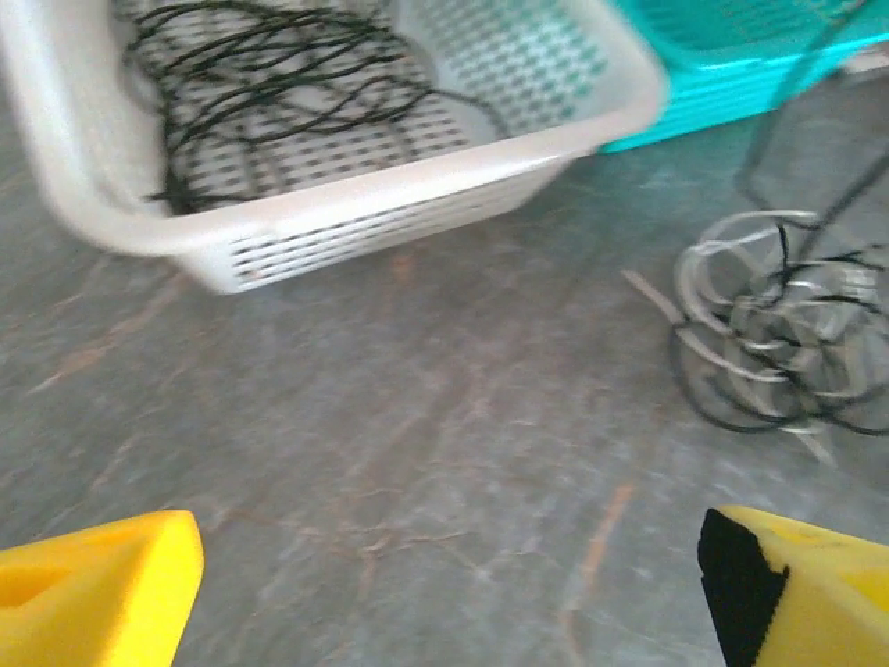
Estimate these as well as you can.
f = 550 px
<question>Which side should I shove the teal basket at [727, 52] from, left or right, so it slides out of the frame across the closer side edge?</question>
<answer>left</answer>
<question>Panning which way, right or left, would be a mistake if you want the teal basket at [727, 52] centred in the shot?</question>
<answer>left</answer>
